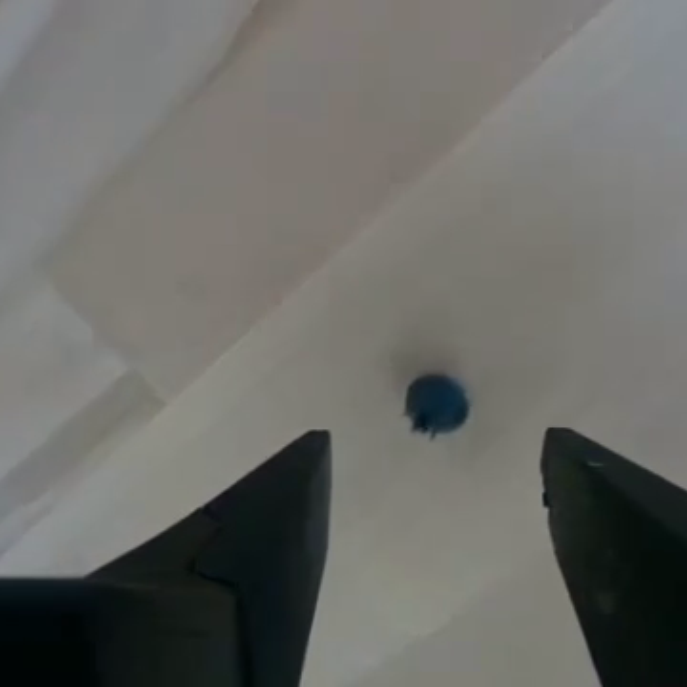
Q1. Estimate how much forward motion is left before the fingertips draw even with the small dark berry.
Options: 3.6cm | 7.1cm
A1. 3.6cm

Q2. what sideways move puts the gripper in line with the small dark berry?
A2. 0.7cm to the right.

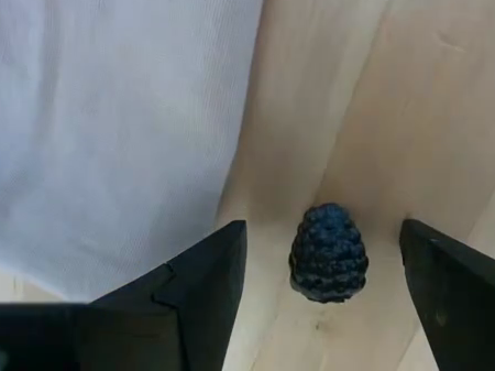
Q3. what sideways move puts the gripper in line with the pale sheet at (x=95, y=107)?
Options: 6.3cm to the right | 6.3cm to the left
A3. 6.3cm to the left

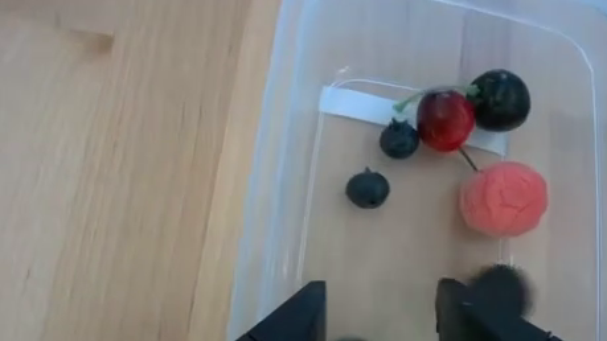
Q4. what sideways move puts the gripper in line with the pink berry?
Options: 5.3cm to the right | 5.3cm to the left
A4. 5.3cm to the right

